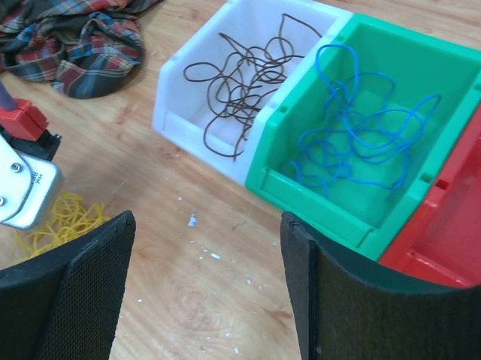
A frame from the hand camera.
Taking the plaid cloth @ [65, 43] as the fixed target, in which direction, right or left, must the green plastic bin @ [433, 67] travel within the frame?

Left.

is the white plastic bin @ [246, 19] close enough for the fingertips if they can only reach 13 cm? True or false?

False.

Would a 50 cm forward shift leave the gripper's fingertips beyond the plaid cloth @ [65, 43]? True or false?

True.

